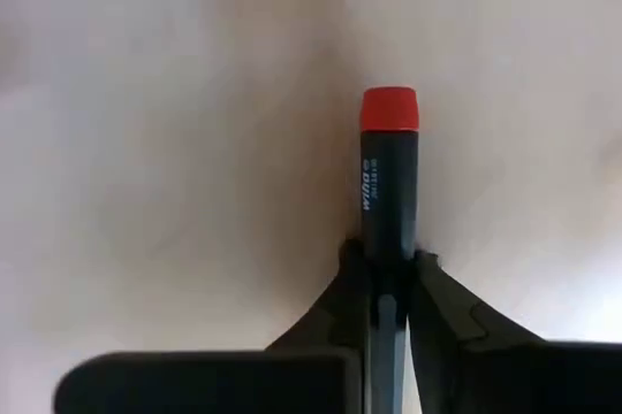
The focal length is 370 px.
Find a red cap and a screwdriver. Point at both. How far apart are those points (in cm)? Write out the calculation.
Red cap: pixel (388, 109), depth ≈ 8.2 cm
Screwdriver: pixel (388, 173), depth ≈ 8.4 cm
Difference across the image ≈ 1.4 cm
Depth difference = 8.4 - 8.2 = 0.2 cm
Distance = sqrt(difference across the image^2 + depth difference^2) = sqrt(1.4^2 + 0.2^2) = 1.4 cm
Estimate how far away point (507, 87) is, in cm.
9.9
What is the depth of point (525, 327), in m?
0.116
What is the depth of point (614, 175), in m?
0.111
